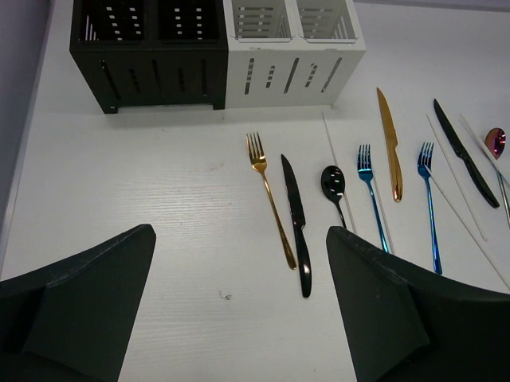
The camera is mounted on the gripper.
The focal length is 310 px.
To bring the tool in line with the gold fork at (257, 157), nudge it right.
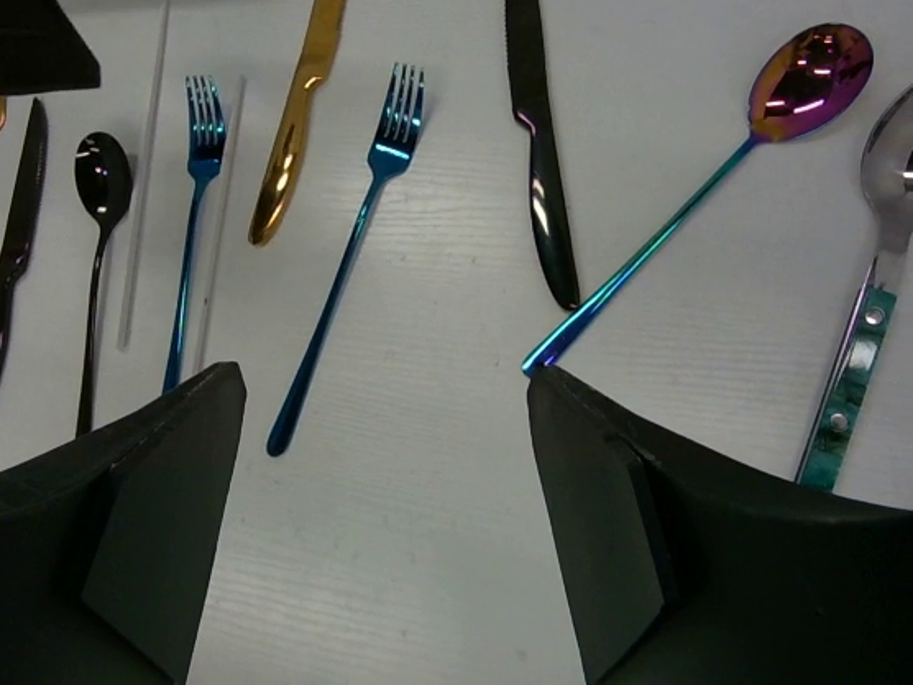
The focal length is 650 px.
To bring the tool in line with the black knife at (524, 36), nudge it right.
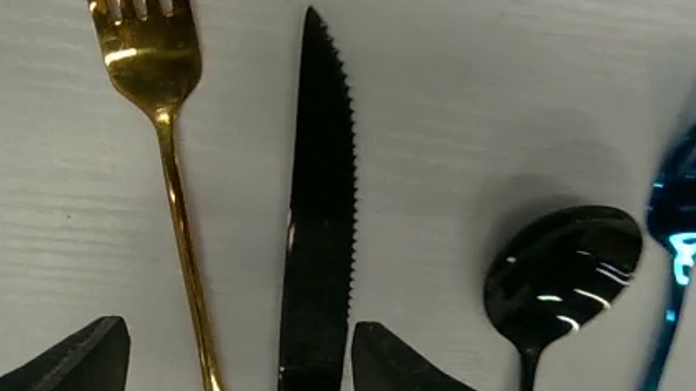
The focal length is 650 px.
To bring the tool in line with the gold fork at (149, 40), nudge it left.
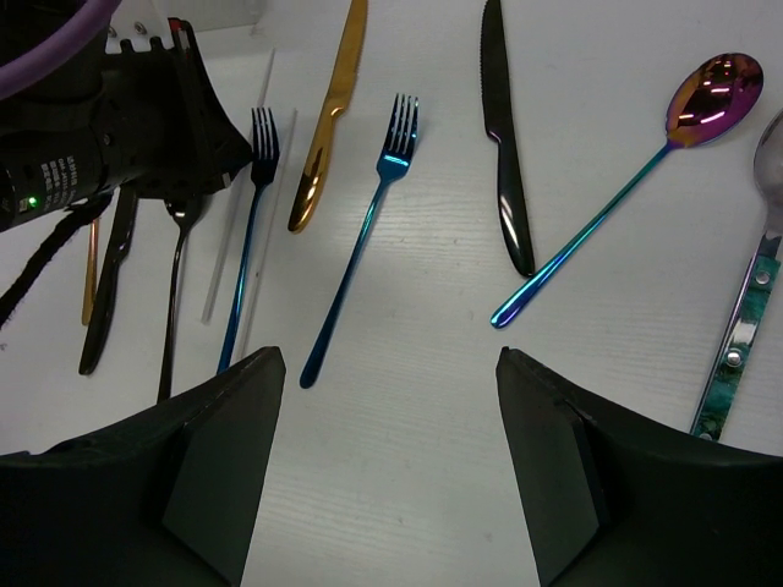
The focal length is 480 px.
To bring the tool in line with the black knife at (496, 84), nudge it right.
